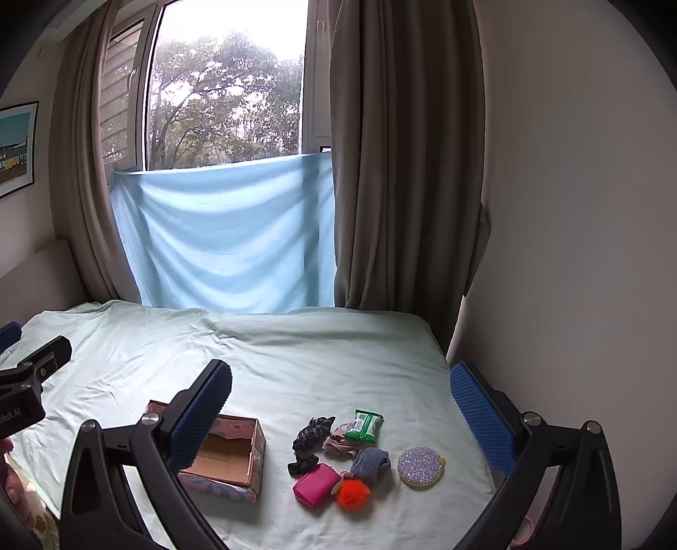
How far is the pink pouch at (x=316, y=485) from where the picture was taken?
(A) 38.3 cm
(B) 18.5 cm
A
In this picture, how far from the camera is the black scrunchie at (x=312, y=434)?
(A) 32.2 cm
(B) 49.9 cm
B
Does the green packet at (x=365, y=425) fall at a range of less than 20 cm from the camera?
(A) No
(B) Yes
A
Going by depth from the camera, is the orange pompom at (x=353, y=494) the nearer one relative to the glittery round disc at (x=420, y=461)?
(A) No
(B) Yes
B
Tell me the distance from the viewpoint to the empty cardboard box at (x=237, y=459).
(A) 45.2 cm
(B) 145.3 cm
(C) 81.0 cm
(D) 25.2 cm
A
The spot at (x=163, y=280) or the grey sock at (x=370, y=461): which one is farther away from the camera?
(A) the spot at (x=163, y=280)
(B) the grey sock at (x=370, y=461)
A
